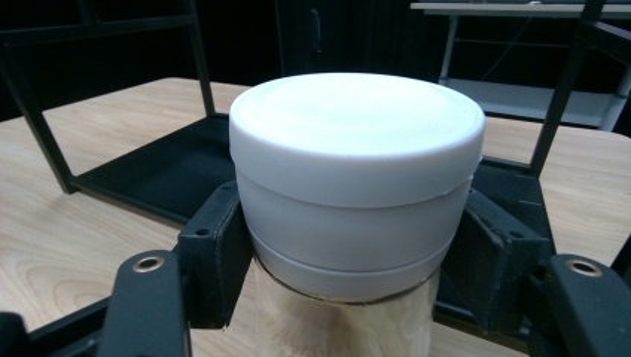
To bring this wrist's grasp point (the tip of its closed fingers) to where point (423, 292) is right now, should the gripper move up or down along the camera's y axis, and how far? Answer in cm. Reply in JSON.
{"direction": "down", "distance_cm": 2.2}

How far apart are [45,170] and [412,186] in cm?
41.1

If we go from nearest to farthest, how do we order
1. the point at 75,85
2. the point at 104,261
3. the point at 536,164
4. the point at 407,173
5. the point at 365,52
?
the point at 407,173 → the point at 104,261 → the point at 536,164 → the point at 75,85 → the point at 365,52

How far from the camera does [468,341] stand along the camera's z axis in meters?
0.17

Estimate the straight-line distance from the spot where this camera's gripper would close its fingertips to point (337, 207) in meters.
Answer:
0.05

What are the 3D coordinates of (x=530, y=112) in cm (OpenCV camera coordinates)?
(98.0, -30.0, 146.1)

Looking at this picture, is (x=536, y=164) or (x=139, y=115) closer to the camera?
(x=536, y=164)

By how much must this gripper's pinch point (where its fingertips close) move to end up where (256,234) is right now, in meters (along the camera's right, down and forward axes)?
(-0.023, 0.007, -0.033)

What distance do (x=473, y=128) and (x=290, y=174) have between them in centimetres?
3.9

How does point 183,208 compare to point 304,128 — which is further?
point 183,208

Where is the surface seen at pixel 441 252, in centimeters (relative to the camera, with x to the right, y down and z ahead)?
(3.0, 1.8, 7.8)

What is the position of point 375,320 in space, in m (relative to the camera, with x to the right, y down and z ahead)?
(0.015, 0.034, 0.077)

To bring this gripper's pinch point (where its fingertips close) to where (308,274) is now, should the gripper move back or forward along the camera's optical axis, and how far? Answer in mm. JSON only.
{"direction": "back", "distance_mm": 39}

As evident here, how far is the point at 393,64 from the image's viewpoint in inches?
76.25

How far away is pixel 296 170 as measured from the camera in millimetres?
60

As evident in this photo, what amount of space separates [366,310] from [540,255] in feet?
0.14

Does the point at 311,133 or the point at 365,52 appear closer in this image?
the point at 311,133

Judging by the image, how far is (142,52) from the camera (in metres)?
1.25

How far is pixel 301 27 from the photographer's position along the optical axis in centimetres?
148.2

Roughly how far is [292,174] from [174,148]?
337 millimetres

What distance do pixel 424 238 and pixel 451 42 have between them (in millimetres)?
1790

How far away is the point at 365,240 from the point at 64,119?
0.57 m

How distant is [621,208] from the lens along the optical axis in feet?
0.88

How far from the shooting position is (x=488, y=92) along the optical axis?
1.57 metres

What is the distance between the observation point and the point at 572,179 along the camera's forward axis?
0.31 metres

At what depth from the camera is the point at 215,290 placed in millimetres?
74

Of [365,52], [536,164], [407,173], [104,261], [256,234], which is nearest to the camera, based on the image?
[407,173]
